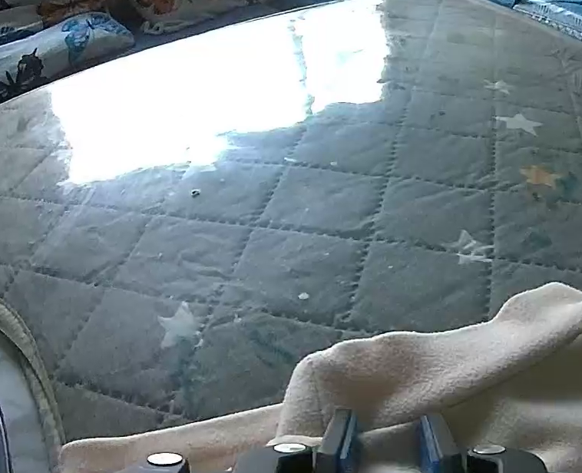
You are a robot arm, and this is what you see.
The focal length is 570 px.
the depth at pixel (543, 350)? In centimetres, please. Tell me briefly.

Judging by eye, pixel (543, 350) is 16.8 centimeters from the camera.

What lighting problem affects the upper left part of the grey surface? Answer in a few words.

Bright, washed-out glare

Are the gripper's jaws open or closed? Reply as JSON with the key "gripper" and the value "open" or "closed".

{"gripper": "open"}

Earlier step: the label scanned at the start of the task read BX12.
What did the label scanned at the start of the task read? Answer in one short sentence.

The label read BX12.

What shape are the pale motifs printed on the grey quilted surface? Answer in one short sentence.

The pale motifs are star-shaped.

